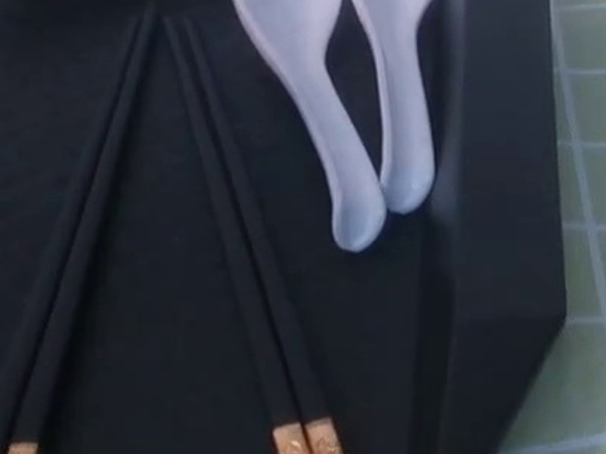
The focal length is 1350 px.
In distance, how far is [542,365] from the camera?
30.8cm

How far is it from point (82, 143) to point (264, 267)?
0.313 feet

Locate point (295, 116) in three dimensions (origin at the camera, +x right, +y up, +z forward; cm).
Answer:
(-0.2, 3.4, 43.1)

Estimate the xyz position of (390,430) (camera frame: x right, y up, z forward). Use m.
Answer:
(0.021, -0.049, 0.319)

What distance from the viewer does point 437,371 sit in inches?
12.47

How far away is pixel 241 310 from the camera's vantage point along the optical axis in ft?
1.18

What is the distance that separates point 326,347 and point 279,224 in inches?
2.19

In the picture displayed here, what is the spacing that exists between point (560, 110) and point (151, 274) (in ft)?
0.45

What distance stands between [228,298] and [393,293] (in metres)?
0.04

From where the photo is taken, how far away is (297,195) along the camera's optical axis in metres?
0.40

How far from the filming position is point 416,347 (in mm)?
340

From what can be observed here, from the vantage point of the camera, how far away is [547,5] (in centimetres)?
40.8

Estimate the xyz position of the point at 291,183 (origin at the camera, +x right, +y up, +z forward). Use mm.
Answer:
(-3, 13, 404)

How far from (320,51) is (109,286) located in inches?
4.13

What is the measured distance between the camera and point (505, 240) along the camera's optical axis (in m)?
0.33

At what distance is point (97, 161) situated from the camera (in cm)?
42.7

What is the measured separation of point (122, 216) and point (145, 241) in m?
0.02

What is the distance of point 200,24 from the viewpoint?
0.48m
